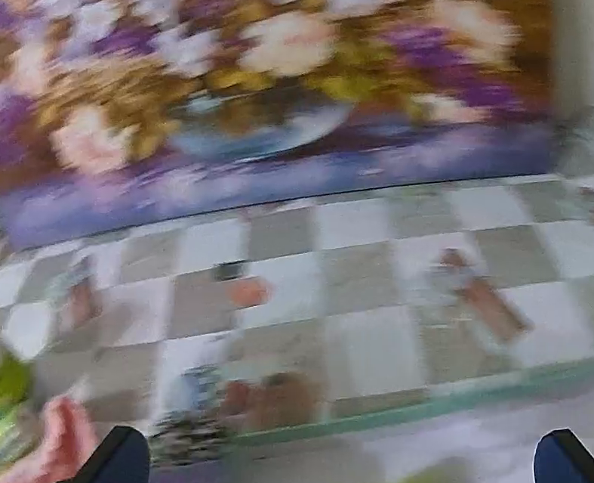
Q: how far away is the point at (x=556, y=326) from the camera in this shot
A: 28.2 cm
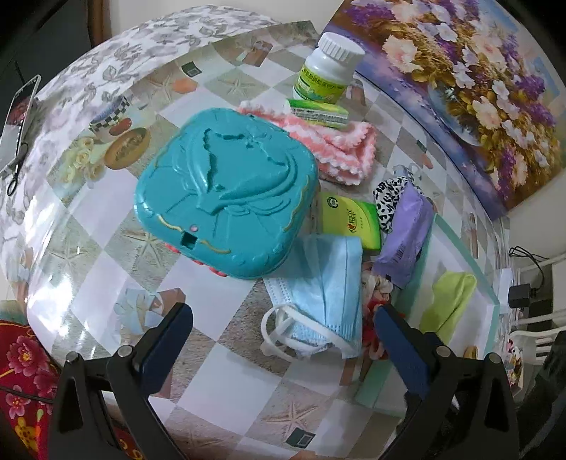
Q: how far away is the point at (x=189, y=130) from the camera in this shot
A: 9.0 cm
